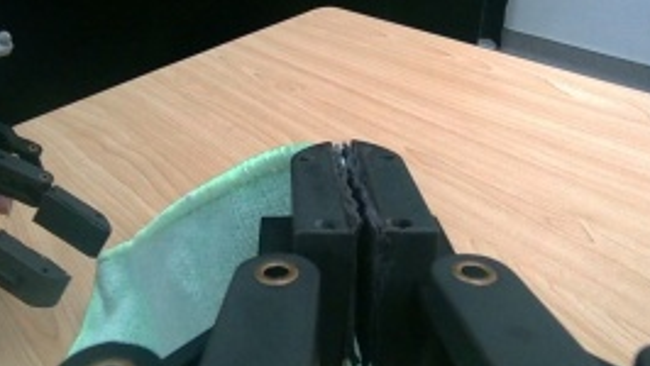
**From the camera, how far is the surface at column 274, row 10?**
Somewhere near 54.9 inches.

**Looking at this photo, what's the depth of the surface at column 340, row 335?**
The camera is 3.2 inches from the surface at column 340, row 335.

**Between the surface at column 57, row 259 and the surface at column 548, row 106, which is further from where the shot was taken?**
My answer is the surface at column 548, row 106.

